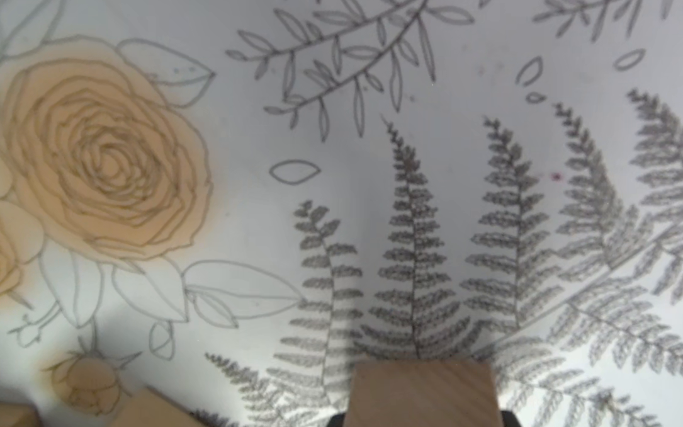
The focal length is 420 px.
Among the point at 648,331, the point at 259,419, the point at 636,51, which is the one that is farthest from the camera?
the point at 259,419

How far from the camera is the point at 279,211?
8.7 cm

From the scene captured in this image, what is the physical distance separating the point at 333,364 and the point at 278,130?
5.3 centimetres

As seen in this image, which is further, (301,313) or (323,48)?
(301,313)

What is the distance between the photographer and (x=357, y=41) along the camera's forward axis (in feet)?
0.230

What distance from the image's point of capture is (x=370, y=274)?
0.293 feet

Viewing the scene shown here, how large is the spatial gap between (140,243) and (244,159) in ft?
0.097

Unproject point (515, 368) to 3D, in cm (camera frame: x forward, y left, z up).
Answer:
(9.4, -4.1, -3.4)

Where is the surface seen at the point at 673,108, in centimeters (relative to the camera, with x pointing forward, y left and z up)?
(6.5, -5.8, 1.7)

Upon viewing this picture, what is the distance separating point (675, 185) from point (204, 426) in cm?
11.8

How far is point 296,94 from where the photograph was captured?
0.076 metres

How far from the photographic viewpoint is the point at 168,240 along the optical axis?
94 millimetres

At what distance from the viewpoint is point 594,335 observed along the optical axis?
87 mm

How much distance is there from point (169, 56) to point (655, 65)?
0.082 metres

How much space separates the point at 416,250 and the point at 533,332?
1.29 inches

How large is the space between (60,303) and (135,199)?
0.033 meters

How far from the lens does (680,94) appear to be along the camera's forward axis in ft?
0.208

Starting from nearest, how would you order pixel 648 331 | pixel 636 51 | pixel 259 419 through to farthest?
pixel 636 51, pixel 648 331, pixel 259 419

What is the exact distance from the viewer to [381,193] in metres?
0.081

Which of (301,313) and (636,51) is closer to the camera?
(636,51)

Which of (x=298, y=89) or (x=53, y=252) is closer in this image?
(x=298, y=89)

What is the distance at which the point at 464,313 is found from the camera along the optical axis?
0.295ft

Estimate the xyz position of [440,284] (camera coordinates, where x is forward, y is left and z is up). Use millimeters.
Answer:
(88, -22, -14)
